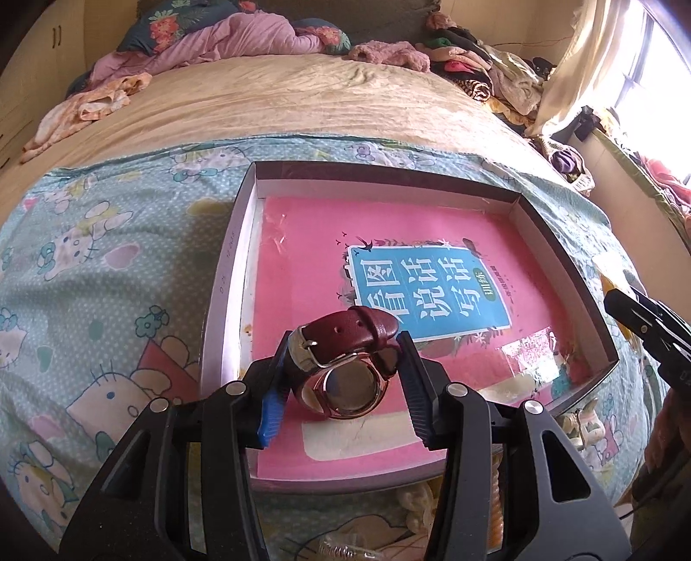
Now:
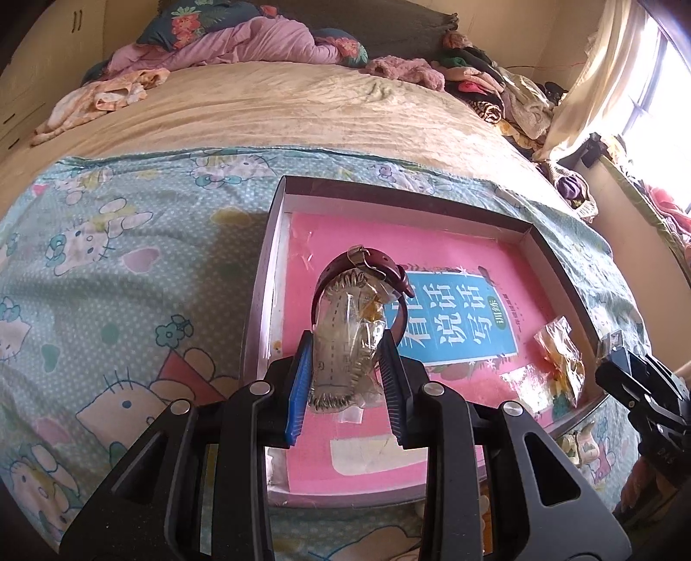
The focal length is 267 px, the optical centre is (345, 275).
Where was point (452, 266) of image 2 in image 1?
[434, 239]
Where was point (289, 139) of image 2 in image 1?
[266, 128]
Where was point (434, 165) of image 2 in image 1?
[416, 141]
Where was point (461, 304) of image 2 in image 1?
[443, 277]
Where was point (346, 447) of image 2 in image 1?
[318, 432]
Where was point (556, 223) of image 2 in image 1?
[549, 194]
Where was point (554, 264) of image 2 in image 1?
[547, 234]
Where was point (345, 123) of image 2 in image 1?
[324, 108]
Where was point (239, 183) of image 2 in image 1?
[214, 174]
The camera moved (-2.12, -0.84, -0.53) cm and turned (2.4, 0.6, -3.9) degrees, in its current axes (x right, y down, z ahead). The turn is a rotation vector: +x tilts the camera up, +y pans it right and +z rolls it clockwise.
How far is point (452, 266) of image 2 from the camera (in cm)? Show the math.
In image 1: (434, 239)
Lens distortion: too large to triangulate
Depth ≈ 23.2 cm
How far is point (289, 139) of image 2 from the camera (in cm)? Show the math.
In image 1: (266, 128)
Lens distortion: too large to triangulate
Depth ≈ 33.6 cm
